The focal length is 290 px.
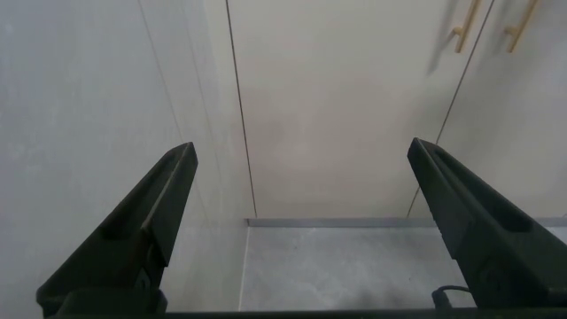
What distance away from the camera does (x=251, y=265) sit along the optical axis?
0.78m

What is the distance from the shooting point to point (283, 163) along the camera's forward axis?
619 millimetres

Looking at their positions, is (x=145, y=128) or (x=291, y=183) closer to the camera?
(x=145, y=128)

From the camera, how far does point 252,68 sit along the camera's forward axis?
0.48 metres

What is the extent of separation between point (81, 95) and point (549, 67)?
66.4 centimetres

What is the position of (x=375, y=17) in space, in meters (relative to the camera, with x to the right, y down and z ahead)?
(0.140, -0.219, 0.429)

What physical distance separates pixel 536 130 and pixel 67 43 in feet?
2.44

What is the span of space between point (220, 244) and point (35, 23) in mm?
414

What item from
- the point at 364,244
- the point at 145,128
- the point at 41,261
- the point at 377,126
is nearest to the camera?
the point at 41,261

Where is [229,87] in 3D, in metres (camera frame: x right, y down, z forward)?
(-0.092, -0.132, 0.502)

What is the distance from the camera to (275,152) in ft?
1.97

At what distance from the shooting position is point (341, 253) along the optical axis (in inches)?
31.50

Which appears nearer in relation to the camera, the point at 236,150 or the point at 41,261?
the point at 41,261

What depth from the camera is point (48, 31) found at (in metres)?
0.14

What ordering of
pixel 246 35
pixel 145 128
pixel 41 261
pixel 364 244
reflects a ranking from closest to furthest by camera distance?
pixel 41 261 < pixel 145 128 < pixel 246 35 < pixel 364 244

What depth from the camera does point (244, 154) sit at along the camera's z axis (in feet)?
1.97

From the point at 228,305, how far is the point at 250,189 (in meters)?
0.24

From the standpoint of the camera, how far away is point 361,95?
0.52 metres

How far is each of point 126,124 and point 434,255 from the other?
83.2 cm

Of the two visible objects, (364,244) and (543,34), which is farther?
(364,244)

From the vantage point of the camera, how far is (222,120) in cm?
49.8

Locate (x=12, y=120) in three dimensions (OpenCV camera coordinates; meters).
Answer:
(-0.115, -0.018, 0.122)

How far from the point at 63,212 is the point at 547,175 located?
869mm
